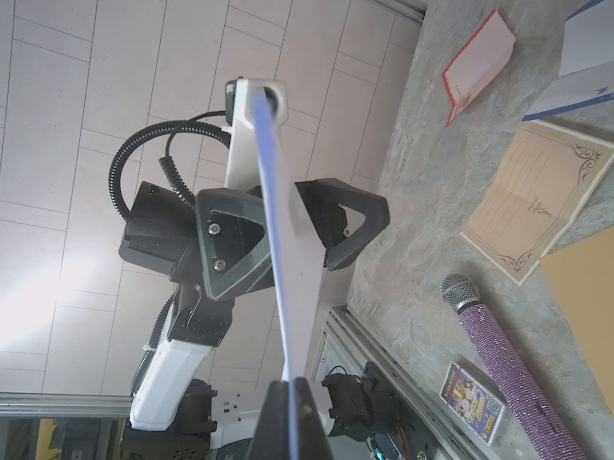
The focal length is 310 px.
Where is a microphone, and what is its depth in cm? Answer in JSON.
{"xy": [559, 450], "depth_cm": 32.6}
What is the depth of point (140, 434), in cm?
39.8
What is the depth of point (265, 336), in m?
0.842
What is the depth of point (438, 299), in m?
0.539
